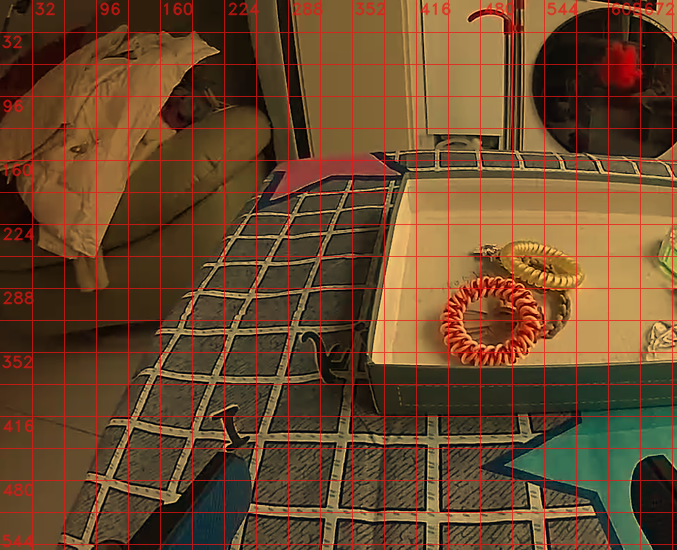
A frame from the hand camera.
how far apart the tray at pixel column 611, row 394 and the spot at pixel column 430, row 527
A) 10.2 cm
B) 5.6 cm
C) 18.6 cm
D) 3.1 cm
A

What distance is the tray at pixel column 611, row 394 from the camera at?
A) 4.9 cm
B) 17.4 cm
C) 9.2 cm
B

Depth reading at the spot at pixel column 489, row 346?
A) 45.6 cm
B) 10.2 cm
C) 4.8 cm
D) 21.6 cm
D

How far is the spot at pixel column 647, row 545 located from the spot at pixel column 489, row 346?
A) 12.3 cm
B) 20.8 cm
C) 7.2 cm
A

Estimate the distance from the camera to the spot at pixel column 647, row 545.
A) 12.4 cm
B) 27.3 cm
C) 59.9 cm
A

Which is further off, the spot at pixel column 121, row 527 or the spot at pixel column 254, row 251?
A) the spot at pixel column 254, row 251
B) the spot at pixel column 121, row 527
A

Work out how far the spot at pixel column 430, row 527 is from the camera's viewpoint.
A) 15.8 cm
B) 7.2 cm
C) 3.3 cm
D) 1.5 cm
A

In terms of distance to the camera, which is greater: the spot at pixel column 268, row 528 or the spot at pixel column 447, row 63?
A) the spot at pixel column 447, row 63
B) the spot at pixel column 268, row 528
A

